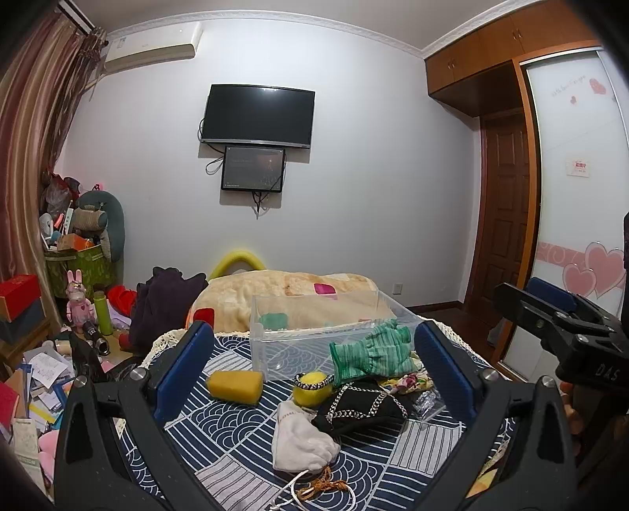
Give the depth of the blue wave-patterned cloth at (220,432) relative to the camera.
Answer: About 19.9 cm.
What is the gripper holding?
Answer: Nothing
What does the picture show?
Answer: A gripper reaches over a bed with a blue and white patterned cover, a clear plastic bin and assorted small items, in a cluttered bedroom with screens mounted on a white wall.
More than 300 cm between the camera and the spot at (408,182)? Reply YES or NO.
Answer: NO.
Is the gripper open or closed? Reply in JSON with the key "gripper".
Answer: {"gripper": "open"}
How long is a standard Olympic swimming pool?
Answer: An Olympic swimming pool is 50 metres long.
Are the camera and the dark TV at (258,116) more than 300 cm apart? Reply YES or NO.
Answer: NO.
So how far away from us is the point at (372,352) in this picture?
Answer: About 27.2 cm.
